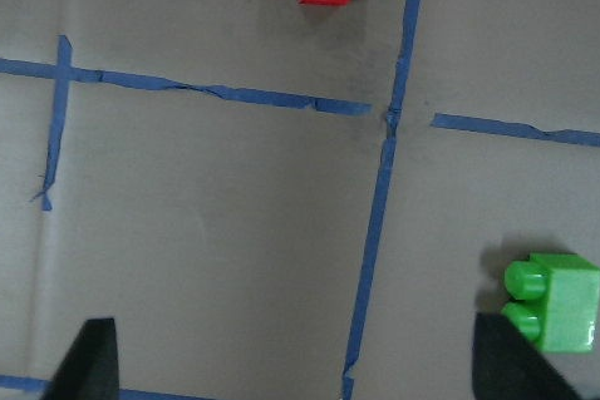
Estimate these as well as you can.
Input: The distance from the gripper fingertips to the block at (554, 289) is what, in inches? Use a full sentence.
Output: The distance separating the block at (554, 289) from the fingertips is 12.7 inches.
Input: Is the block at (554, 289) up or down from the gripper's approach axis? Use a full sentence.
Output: In gripper coordinates, pointing straight at the block at (554, 289) requires the gripper to move down.
